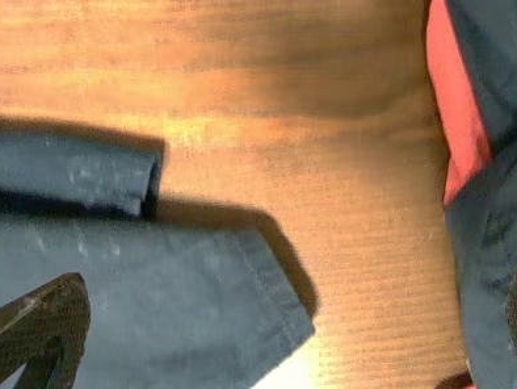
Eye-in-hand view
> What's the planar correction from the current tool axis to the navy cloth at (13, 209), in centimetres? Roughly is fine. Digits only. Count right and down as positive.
-15, 5
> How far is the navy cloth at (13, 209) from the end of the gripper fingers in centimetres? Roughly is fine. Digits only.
20
